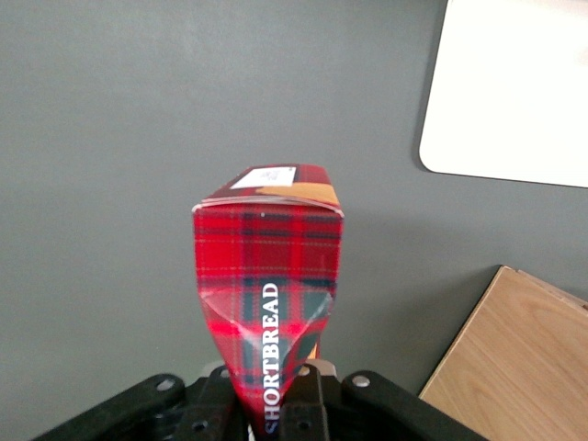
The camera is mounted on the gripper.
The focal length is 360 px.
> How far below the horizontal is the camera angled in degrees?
73
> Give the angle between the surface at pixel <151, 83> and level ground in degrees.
0
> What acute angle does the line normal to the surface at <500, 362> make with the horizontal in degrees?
5
